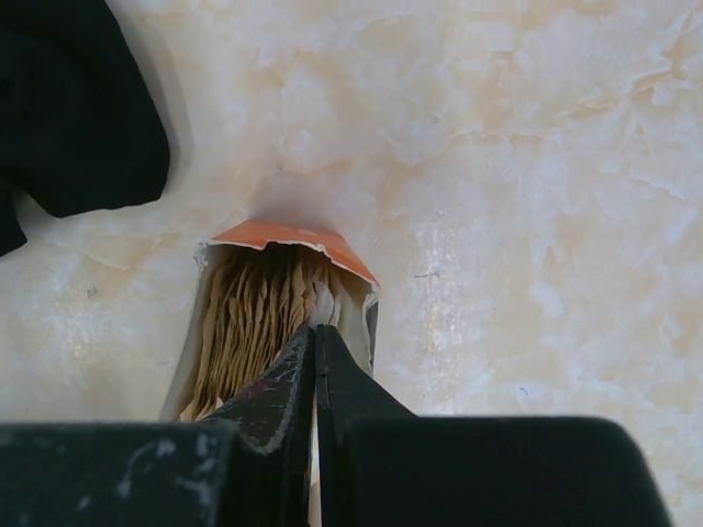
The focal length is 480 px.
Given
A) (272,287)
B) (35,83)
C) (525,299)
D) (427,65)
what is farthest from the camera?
(525,299)

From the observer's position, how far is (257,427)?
7.2cm

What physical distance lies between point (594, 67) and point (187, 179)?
0.230 m

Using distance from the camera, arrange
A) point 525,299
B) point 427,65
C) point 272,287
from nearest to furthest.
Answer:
point 272,287 < point 427,65 < point 525,299

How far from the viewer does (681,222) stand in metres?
0.282

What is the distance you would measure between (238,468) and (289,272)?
4.57 inches

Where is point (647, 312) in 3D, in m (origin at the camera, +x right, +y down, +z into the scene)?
(0.176, 0.029, 0.289)

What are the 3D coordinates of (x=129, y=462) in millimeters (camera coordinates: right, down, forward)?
(-15, 13, 31)

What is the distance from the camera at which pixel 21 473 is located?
1.18 inches

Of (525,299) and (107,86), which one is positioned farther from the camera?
(525,299)

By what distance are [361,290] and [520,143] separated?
0.156 m

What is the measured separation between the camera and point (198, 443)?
0.032m

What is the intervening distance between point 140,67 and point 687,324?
1.131ft

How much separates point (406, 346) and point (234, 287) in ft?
0.504

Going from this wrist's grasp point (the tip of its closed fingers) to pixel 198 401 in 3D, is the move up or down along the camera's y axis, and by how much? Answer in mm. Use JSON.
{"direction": "down", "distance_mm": 22}

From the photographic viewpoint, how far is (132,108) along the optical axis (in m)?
0.221

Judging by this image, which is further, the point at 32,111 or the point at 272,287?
the point at 32,111

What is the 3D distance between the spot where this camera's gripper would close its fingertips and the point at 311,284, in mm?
15

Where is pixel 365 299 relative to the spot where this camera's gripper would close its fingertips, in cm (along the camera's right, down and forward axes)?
(1.5, -0.9, 1.2)

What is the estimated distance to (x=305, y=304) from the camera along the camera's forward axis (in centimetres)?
14.9

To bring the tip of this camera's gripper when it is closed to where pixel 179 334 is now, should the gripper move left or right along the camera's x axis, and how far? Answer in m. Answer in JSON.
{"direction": "left", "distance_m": 0.087}

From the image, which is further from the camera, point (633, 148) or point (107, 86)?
point (633, 148)

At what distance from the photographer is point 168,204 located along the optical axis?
0.830ft

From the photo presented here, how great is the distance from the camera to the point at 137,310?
26.0 centimetres

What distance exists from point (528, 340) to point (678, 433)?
119 mm

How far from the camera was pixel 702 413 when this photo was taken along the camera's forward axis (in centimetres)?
30.3

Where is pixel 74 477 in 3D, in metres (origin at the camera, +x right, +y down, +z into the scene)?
(-0.018, 0.014, 0.030)
